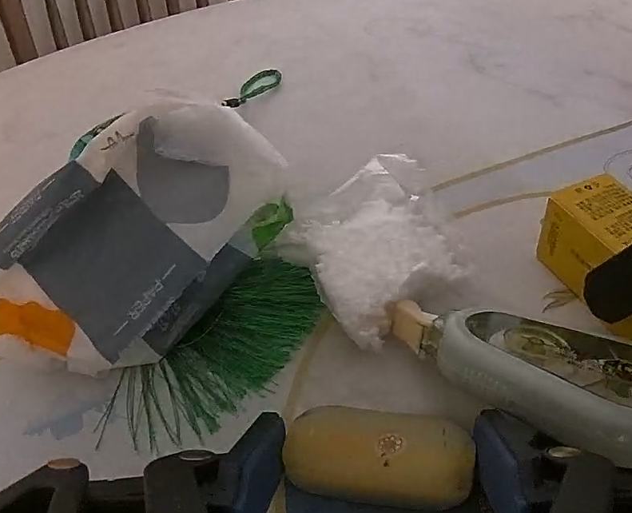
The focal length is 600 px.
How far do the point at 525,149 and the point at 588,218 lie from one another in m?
0.094

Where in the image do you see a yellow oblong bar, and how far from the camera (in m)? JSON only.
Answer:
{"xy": [378, 467], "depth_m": 0.149}

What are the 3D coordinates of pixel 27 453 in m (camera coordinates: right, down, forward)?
(-0.097, 0.063, 0.175)

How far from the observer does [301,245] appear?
201 mm

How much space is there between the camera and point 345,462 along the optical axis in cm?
15.1

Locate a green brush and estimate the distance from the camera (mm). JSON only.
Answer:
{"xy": [233, 347], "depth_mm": 201}

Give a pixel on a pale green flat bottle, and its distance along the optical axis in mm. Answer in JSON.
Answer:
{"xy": [569, 379], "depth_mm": 149}

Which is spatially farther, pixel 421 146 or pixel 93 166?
pixel 421 146

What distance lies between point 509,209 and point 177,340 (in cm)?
14.5

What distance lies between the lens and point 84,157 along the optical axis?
160 millimetres

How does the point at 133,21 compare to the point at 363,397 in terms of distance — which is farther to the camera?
the point at 133,21

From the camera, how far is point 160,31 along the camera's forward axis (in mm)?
428

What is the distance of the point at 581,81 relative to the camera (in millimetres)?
328

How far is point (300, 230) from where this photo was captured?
0.673 feet

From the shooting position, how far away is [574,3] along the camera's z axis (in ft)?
1.424

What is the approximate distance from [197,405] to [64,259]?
6.3 cm

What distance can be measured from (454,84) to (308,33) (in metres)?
0.122

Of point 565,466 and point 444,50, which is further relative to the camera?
point 444,50

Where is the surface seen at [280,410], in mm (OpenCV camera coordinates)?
(-12, 47, 182)

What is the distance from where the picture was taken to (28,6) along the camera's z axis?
34.08 inches
